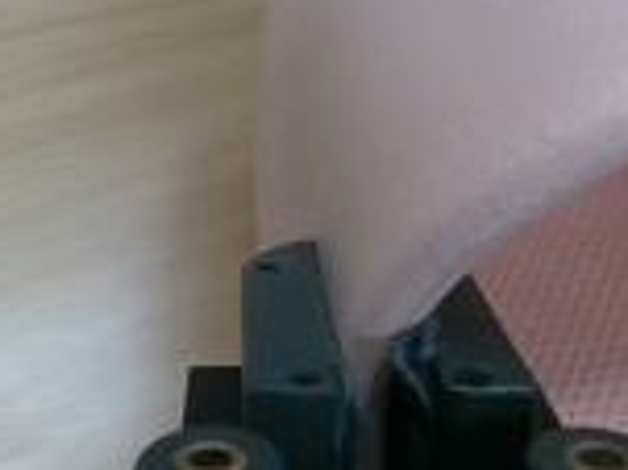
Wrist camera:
[INFO] the point at (x=318, y=60) or the point at (x=176, y=405) in front: point at (x=318, y=60)
[INFO] the point at (x=176, y=405)–the point at (x=268, y=393) distance (inches): 4.1
[INFO] camera-to-point at (x=268, y=393) distance (inches): 3.2
[INFO] dist the point at (x=318, y=60) to the point at (x=239, y=230) (inches): 3.4
[INFO] more distant of the point at (x=197, y=118) / the point at (x=467, y=201): point at (x=197, y=118)
[INFO] the point at (x=239, y=230) z distance from camera (inches): 7.9
[INFO] camera-to-point at (x=293, y=118) distance (inches): 5.0
